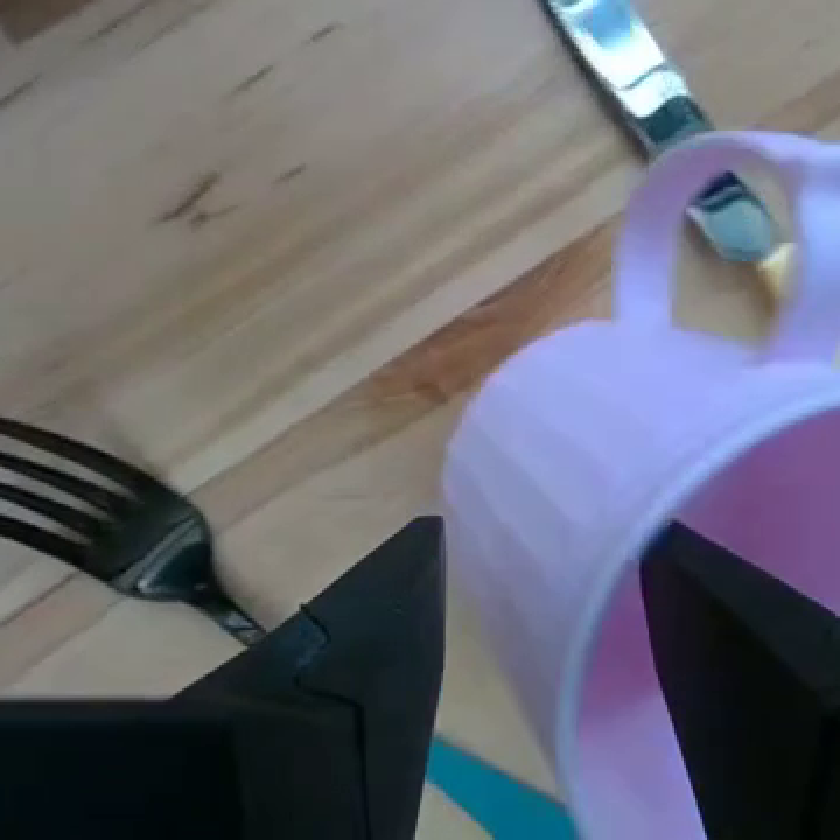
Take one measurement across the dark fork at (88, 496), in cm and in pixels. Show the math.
True span ≈ 2.6 cm
Edge pixels: (63, 559), (106, 453)
Span in the image = √((106 - 63)² + (559 - 453)²) = 114 px
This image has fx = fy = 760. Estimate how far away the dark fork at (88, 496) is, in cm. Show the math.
Depth = focal length × true span / span in the image = 760 × 2.6 / 114 = 17.3 cm
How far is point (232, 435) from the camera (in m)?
0.168
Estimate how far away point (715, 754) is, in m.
0.080
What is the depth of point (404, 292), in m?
0.170
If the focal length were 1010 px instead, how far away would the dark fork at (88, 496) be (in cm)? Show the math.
Depth = focal length × true span / span in the image = 1010 × 2.6 / 114 = 23.0 cm
